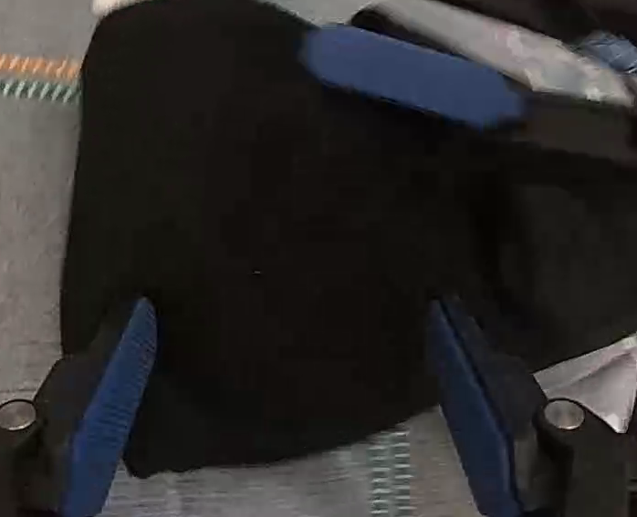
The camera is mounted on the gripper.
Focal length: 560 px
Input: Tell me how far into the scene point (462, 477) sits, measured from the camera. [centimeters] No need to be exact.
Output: Its depth is about 21 centimeters.
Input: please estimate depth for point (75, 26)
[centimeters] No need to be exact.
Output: About 17 centimeters.
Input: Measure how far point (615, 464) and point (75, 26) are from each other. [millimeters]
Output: About 194 millimeters.
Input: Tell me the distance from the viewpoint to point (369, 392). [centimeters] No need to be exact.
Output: Estimated at 17 centimeters.
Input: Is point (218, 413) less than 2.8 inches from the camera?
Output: No.
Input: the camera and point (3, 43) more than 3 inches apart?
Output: Yes.
